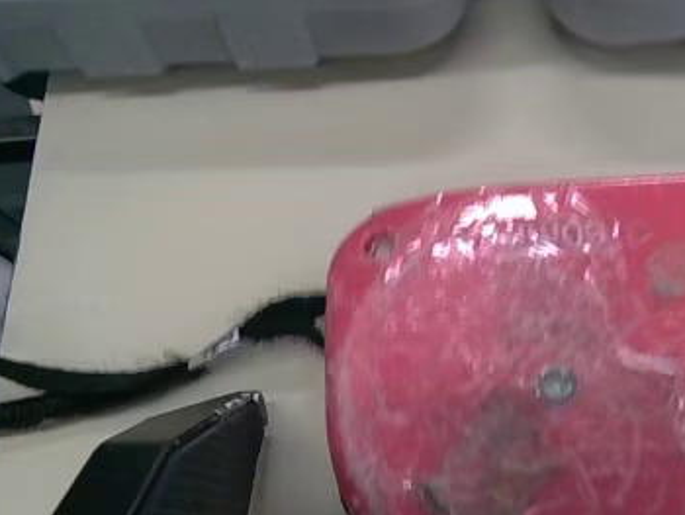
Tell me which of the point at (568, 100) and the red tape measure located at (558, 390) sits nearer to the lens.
The red tape measure located at (558, 390).
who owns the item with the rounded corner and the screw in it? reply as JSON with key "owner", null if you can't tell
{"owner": null}
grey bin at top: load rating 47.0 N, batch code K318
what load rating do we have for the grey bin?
47.0 N
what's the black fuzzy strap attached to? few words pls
the scuffed pinkish-red object
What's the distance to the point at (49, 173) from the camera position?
134 mm.
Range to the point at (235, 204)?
128 mm.
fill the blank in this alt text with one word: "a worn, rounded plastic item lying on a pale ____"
surface
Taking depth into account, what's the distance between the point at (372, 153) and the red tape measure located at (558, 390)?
61 mm.
